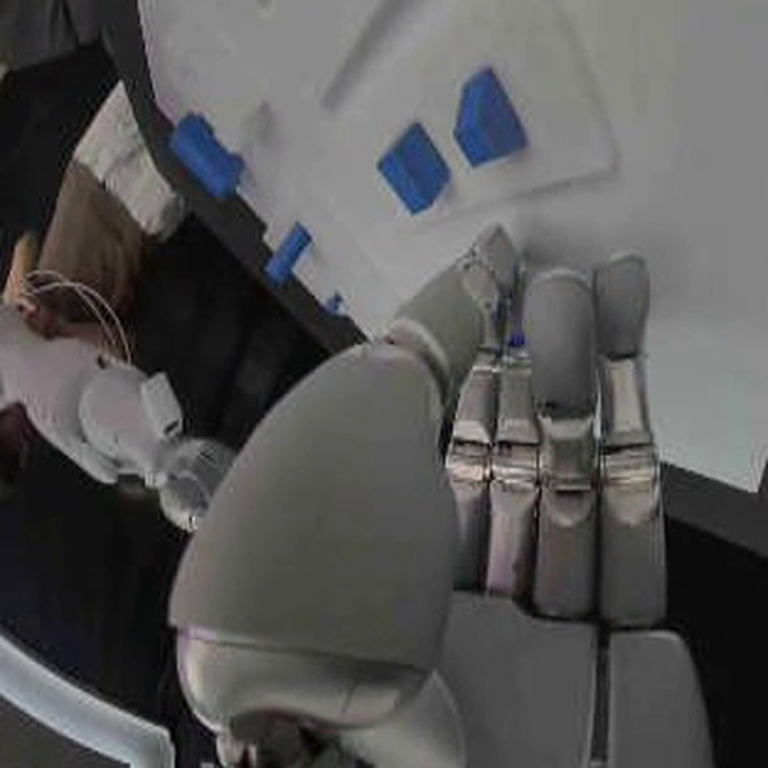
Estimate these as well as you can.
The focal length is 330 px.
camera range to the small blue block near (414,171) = 10.5 centimetres
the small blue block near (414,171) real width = 2.0 centimetres
